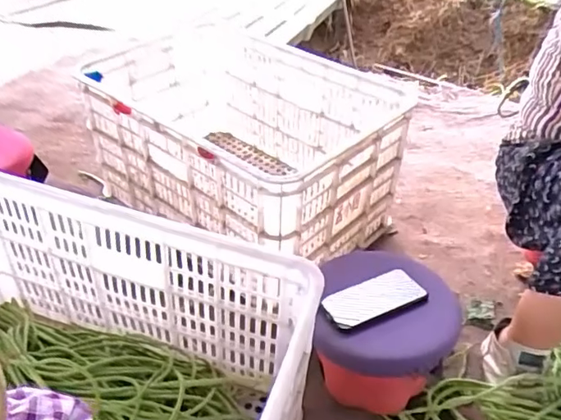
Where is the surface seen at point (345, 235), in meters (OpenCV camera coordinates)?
(0.129, 0.051, 1.055)

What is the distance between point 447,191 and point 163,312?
0.774m

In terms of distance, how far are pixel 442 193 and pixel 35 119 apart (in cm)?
108.4

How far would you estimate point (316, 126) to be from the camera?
1.193m

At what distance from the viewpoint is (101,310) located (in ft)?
2.933

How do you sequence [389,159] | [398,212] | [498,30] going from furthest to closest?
[498,30], [398,212], [389,159]

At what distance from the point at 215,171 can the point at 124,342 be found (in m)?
0.325

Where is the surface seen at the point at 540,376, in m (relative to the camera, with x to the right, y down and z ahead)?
(0.401, 0.256, 0.824)

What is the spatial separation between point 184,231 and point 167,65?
575 mm

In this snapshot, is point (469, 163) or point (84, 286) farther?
point (469, 163)

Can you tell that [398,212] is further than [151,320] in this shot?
Yes

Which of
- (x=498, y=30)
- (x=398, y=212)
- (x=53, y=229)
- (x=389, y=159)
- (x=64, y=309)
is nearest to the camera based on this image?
(x=53, y=229)

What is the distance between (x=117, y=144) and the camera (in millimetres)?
1079

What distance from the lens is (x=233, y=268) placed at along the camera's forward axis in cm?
72.6

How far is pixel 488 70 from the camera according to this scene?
2.600 meters

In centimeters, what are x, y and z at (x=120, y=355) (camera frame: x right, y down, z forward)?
(-26.3, 23.8, 87.6)

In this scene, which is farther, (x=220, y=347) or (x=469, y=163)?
(x=469, y=163)

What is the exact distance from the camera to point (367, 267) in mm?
888

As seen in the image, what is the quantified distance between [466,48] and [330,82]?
1.738 m

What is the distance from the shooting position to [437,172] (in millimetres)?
1390

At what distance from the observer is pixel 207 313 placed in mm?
808

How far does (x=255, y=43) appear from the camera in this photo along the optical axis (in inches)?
47.44

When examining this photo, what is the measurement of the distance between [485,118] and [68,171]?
114.9cm
